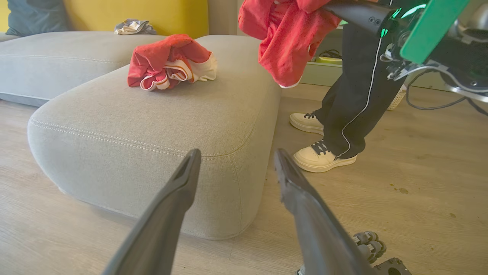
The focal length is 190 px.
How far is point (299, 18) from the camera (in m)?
0.20
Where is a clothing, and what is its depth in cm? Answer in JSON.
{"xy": [170, 61], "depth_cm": 38.8}
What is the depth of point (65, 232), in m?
0.51
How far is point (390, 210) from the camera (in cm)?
61.9
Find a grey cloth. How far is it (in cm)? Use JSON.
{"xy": [132, 26], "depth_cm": 99.7}
